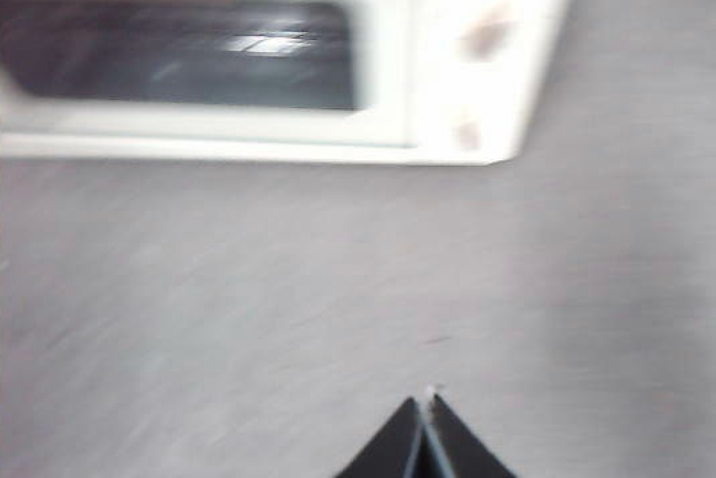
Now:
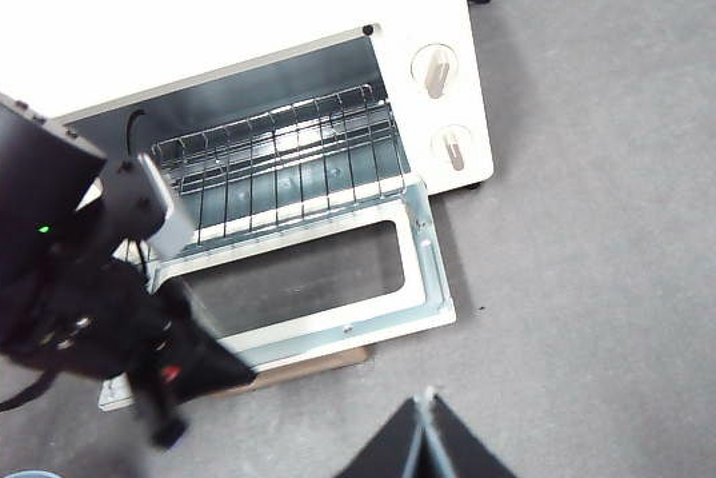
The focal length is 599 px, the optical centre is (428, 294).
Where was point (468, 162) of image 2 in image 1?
[484, 145]
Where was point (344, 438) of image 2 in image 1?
[236, 469]
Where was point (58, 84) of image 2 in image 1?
out of view
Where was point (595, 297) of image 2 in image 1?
[581, 362]
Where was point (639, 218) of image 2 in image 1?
[657, 271]
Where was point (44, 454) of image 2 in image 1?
out of view
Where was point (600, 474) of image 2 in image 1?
out of view
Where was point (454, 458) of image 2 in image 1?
on the gripper
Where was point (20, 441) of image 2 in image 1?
out of view
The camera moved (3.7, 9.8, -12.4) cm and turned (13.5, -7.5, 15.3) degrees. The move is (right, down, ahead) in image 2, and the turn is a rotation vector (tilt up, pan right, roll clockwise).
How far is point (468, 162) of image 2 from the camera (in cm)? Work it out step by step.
Same point in image 1: (484, 145)
Lens distortion: small
Without the rotation = (484, 145) rotated by (-13.5, 7.5, -15.3) degrees = (538, 267)
Shift in y = 267 − 162 = 105 px
Pixels from centre = 267 − 294 = -27 px
Depth = (focal length × move down − pixels from centre × move ahead) / shift = (599 × 9.8 − (-27) × (-12.4)) / 105 = (5870.2 − 334.8) / 105 = 5535.4 / 105 = 52.7 cm
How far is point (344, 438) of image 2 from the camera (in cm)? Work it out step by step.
Same point in image 1: (236, 469)
Lens distortion: small
Without the rotation = (236, 469) rotated by (-13.5, 7.5, -15.3) degrees = (379, 667)
Shift in y = 667 − 438 = 229 px
Pixels from centre = 667 − 294 = 373 px
Depth = (focal length × move down − pixels from centre × move ahead) / shift = (599 × 9.8 − 373 × (-12.4)) / 229 = (5870.2 − (-4625.2)) / 229 = 10495.4 / 229 = 45.8 cm
